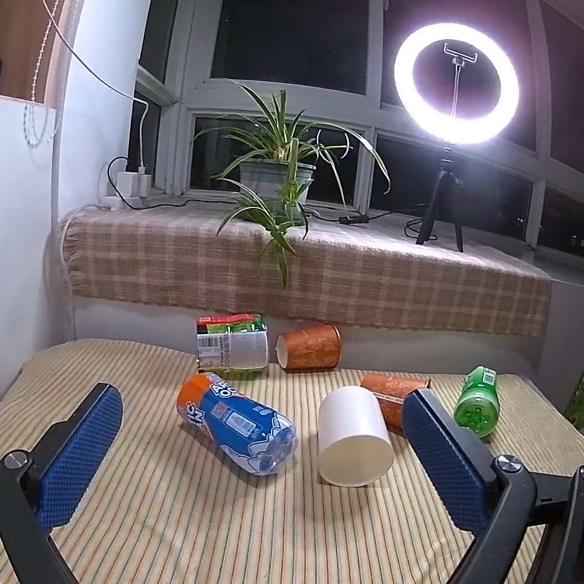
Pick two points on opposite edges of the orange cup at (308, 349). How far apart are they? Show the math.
Real size ≈ 6.2 cm
Opposite edges: (306, 328), (310, 369)
Size in pixels = √((310 - 306)² + (369 - 328)²) = 41 px
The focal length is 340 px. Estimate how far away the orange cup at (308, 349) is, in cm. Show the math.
Depth = focal length × real size / size in pixels = 340 × 6.2 / 41 = 51.4 cm
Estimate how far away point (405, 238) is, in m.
0.63
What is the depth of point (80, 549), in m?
0.19
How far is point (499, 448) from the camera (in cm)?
33.2
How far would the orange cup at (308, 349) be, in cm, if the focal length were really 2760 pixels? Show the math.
Depth = focal length × real size / size in pixels = 2760 × 6.2 / 41 = 417.4 cm
